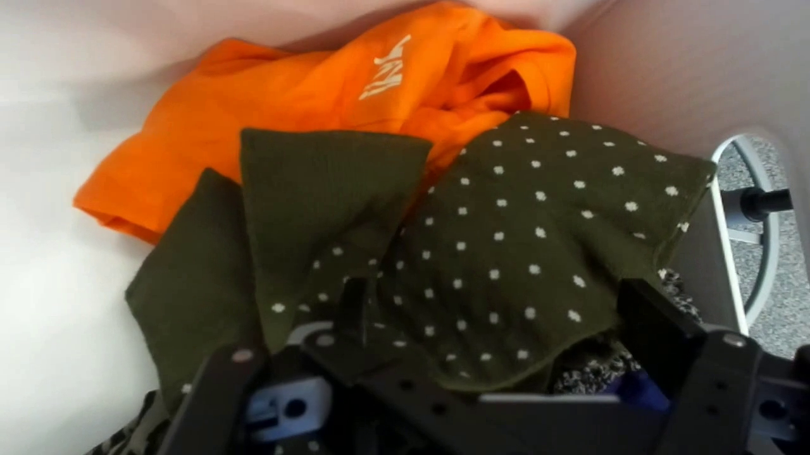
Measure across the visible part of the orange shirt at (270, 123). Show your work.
True span ≈ 22.3 cm
Edges: (101, 161), (575, 57)
Span in pixels = √((575 − 101)² + (161 − 57)²) = 485 px
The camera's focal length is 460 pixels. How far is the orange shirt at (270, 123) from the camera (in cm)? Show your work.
Depth = focal length × true span ÷ span in pixels = 460 × 22.3 ÷ 485 = 21.2 cm
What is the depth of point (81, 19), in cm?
18.5
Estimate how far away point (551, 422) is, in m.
0.089
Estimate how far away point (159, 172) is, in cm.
19.4
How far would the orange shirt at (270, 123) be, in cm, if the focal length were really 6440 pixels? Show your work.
Depth = focal length × true span ÷ span in pixels = 6440 × 22.3 ÷ 485 = 296.1 cm
